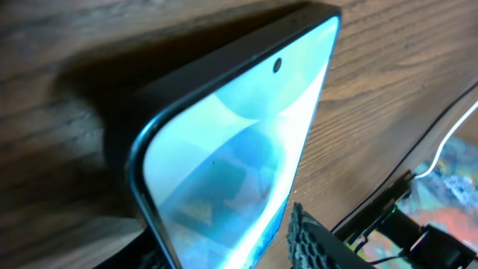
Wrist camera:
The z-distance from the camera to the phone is 0.06 metres.
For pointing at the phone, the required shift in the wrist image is up.
